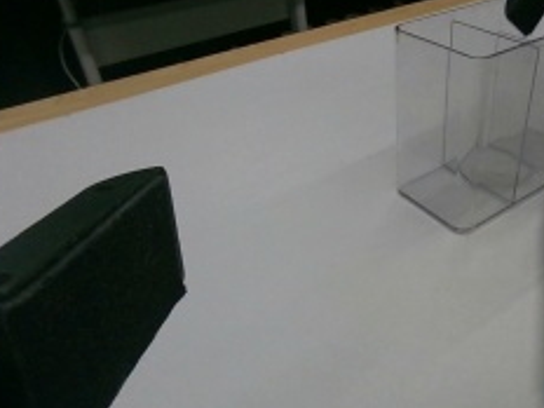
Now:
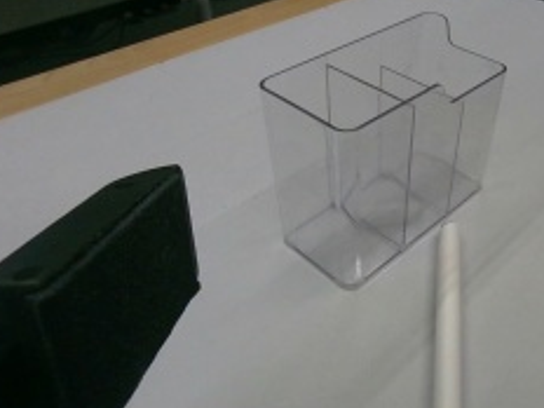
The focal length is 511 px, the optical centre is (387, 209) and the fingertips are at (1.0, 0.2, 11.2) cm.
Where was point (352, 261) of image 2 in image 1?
[465, 210]
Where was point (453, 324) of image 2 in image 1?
out of view
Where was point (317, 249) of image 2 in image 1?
[430, 199]
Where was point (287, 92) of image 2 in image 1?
[420, 32]
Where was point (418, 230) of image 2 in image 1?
[528, 190]
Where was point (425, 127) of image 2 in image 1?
[543, 88]
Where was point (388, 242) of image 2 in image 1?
[498, 198]
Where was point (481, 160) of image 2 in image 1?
out of view
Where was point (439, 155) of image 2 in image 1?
out of view
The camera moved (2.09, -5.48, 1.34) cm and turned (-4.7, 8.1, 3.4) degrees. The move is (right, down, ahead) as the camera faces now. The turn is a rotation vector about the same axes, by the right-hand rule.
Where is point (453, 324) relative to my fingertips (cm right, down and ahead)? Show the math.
In image 1: out of view, so can't triangulate
Estimated depth ≈ 25.0 cm
Right of the camera = (x - centre x) * depth / focal length = (453 - 387) * 25.0 / 511 = 3.2 cm
Down from the camera = (y - centre y) * depth / focal length = (324 - 209) * 25.0 / 511 = 5.6 cm
From the fingertips = (right, down, depth) - fingertips = (3.2, 5.6, 25.0) - (1.0, 0.2, 11.2) = (2.2, 5.4, 13.8) cm
Between the fingers? no
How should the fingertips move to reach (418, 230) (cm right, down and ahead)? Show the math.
In image 1: (528, 190)
Lens distortion: small
Corrected for the turn = (528, 190) rotated by (4.7, -8.1, -3.4) degrees = (451, 143)
Shift in y = 143 - 230 = -87 px
Pixels from centre = 143 - 209 = -66 px
Depth = (focal length * move down - pixels from centre * move ahead) / shift = (511 * (-5.48) - (-66) * 1.34) / (-87) = (-2800.28 - (-88.44)) / (-87) = -2711.84 / (-87) = 31.2 cm
Right of the camera = (x - centre x) * depth / focal length = (418 - 387) * 31.2 / 511 = 1.9 cm
Down from the camera = (y - centre y) * depth / focal length = (230 - 209) * 31.2 / 511 = 1.3 cm
From the fingertips = (right, down, depth) - fingertips = (1.9, 1.3, 31.2) - (1.0, 0.2, 11.2) = (0.9, 1.1, 20.0) cm
Between the fingers? no
